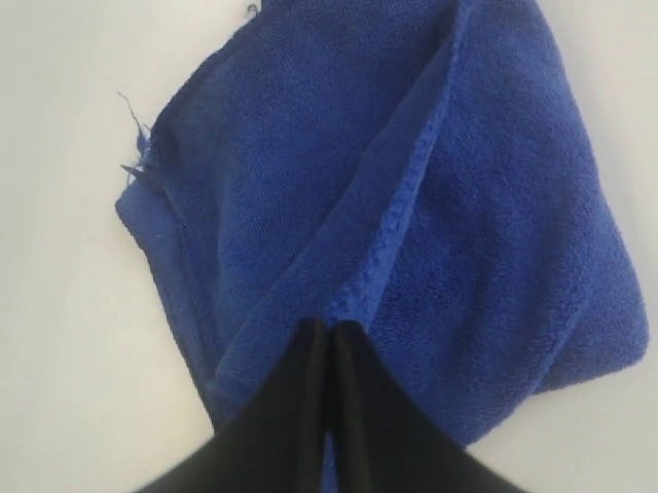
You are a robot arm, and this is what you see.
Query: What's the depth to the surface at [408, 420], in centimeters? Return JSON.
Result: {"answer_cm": 7.7}
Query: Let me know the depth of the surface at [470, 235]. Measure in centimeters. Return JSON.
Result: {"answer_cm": 16.9}
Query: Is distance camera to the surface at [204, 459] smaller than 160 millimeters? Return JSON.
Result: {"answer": true}
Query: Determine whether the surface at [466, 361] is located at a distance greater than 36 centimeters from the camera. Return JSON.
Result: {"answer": false}
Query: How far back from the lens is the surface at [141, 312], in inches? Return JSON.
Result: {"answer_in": 9.2}
